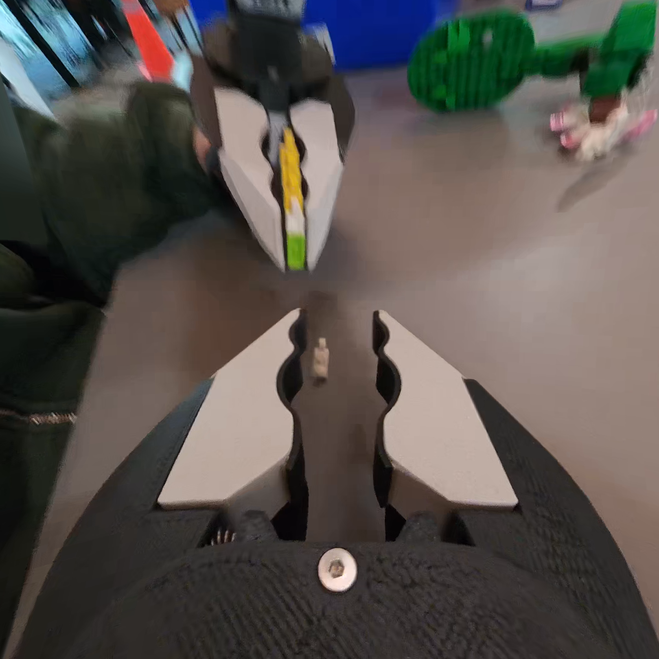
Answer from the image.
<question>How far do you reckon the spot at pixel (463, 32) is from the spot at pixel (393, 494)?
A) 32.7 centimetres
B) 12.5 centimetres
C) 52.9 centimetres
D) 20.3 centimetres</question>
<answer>A)</answer>
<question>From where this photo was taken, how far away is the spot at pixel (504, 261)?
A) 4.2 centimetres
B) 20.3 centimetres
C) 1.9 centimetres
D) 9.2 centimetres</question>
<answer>B)</answer>
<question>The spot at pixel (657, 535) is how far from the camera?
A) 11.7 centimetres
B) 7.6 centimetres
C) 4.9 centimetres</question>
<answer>A)</answer>
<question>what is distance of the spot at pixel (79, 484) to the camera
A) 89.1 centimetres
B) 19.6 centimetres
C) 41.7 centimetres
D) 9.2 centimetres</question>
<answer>B)</answer>
